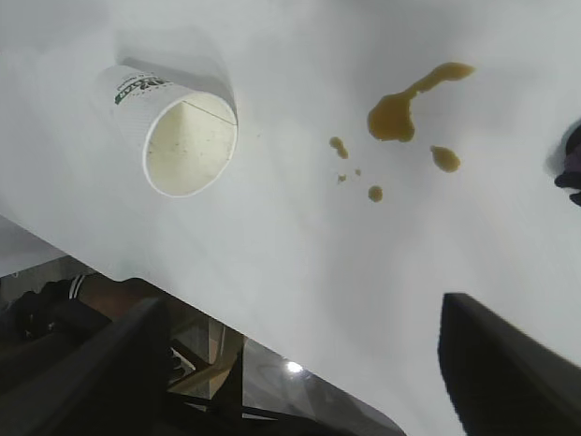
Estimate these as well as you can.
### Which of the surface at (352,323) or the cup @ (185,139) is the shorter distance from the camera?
The surface at (352,323) is the nearer one.

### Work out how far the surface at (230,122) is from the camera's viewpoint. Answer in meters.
0.394 m or so.

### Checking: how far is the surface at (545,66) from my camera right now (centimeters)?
I'd estimate 25.5 cm.

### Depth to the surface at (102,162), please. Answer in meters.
0.510 m from the camera.

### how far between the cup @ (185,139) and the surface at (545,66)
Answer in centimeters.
Roughly 28.9 cm in a straight line.

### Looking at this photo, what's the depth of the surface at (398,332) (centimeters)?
That's 35.1 cm.

